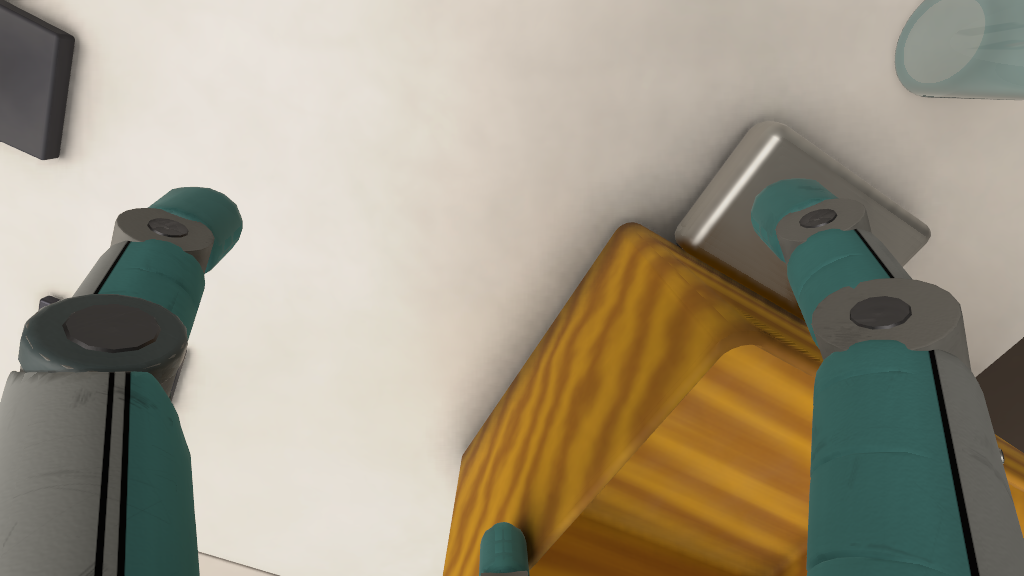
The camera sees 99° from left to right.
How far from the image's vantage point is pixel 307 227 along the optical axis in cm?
29.5

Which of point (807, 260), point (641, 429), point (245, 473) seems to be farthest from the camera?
point (245, 473)

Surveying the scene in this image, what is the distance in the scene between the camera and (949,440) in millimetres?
61

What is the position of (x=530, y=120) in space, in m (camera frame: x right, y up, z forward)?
(0.011, 0.103, 0.269)

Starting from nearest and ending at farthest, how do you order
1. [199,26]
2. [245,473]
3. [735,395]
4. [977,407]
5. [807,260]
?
[977,407] → [807,260] → [199,26] → [735,395] → [245,473]

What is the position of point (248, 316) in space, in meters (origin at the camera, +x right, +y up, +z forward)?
(-0.193, -0.021, 0.322)

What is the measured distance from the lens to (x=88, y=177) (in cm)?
27.9

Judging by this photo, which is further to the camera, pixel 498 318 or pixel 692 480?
pixel 692 480

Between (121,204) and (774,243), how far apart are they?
0.37 meters

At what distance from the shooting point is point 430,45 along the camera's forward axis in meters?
0.25

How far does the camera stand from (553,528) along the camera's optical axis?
191 millimetres

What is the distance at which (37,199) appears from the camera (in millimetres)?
284

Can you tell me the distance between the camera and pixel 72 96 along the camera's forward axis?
25.9 cm

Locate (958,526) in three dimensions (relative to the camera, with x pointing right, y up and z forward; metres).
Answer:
(0.054, -0.029, 0.053)

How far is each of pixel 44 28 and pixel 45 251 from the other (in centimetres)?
14.7

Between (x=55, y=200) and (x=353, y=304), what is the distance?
0.20 meters

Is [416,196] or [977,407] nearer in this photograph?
[977,407]

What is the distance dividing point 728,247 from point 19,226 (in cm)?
46.2

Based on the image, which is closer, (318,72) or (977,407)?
(977,407)

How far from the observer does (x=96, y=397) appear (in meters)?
0.07

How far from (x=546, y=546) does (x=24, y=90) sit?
0.37 metres

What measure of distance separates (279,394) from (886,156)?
466 millimetres

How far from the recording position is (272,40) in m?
0.25
